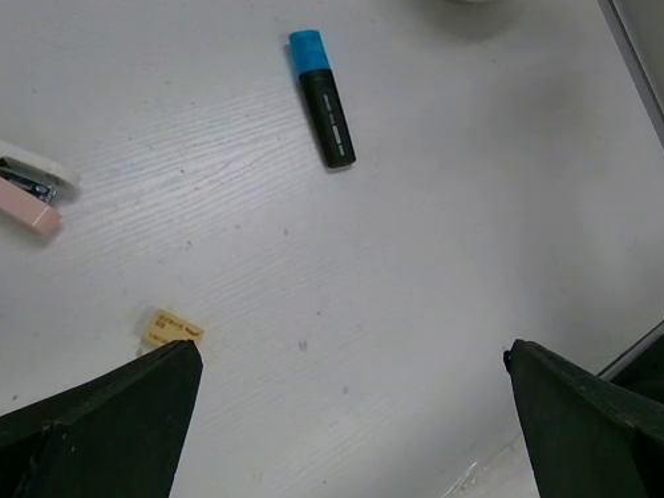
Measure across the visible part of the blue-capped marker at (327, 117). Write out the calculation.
Real span ≈ 10.7 cm
Edge pixels: (301, 30), (342, 166)
Span in pixels = sqrt((342 - 301)^2 + (166 - 30)^2) = 142 px
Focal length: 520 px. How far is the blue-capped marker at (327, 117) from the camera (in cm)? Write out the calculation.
Depth = focal length * real span / span in pixels = 520 * 10.7 / 142 = 39.2 cm
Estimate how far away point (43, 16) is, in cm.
33.2
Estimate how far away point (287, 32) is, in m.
0.403
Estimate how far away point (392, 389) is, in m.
0.400
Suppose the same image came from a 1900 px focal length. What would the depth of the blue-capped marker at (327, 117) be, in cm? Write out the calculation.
Depth = focal length * real span / span in pixels = 1900 * 10.7 / 142 = 143.2 cm
